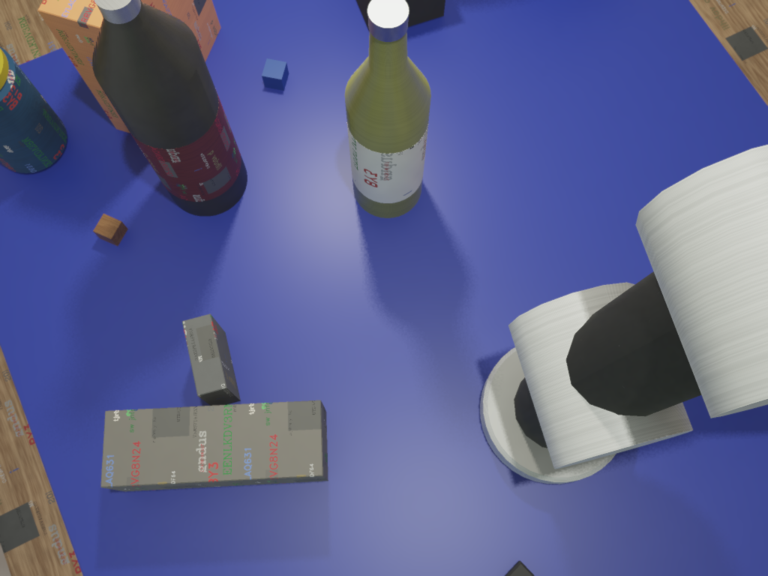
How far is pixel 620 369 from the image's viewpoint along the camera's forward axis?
496mm

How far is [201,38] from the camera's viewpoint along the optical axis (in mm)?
871

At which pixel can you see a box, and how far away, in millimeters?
(214, 446), 698 millimeters

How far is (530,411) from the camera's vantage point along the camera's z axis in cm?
67.3

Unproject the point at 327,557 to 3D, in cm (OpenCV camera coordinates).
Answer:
(-5.4, 25.7, 73.4)

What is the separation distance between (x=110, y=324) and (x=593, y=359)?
0.513m

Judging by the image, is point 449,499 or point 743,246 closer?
point 743,246

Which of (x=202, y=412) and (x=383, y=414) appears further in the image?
(x=383, y=414)

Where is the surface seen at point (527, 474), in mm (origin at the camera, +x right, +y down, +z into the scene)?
(136, 176, 727)

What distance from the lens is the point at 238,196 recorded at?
84.0 centimetres

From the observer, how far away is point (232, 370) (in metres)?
0.780

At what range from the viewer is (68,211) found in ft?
2.770

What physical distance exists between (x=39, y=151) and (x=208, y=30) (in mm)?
233

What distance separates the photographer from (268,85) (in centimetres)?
88.5

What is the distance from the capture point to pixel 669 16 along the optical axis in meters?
0.919

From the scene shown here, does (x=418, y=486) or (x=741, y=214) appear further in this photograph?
(x=418, y=486)

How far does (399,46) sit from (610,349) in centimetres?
27.7

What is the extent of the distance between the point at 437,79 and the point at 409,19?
0.261 feet
